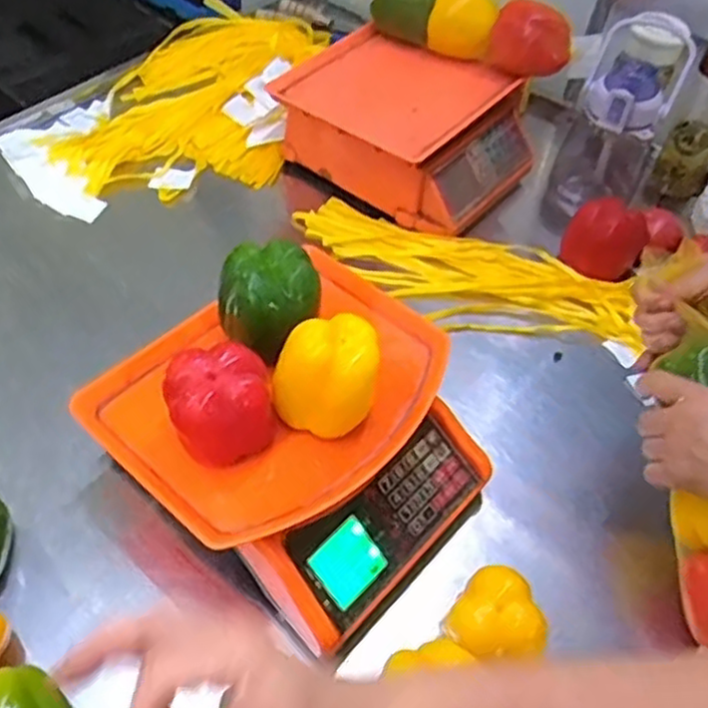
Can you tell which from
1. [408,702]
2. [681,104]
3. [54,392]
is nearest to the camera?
[408,702]

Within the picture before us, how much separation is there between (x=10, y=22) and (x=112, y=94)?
67.4 centimetres

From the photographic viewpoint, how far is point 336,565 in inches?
23.02

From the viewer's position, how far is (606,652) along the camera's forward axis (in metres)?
0.650

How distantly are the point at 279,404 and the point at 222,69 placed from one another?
768 millimetres

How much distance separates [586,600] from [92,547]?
1.456 feet

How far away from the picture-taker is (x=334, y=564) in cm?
58.4

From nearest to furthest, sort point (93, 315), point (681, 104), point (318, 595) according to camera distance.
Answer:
1. point (318, 595)
2. point (93, 315)
3. point (681, 104)

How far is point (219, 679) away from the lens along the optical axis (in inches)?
11.73

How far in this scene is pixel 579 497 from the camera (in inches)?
28.11

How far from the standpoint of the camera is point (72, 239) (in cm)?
87.8

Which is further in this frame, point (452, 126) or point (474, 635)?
point (452, 126)

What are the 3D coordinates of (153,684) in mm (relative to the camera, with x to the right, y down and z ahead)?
(-84, 139, 297)

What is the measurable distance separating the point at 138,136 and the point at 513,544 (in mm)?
736

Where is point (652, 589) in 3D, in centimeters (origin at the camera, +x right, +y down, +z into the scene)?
(27.7, 22.0, 67.7)

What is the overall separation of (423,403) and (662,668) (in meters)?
0.293

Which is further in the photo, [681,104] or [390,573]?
[681,104]

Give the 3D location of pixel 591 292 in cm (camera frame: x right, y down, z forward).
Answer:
(28.6, -7.3, 88.7)

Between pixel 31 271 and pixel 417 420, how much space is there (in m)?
0.508

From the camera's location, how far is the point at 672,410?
1.944ft

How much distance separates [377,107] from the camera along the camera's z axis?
0.908m

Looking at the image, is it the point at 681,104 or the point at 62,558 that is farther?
the point at 681,104

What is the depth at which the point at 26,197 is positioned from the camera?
91.6cm
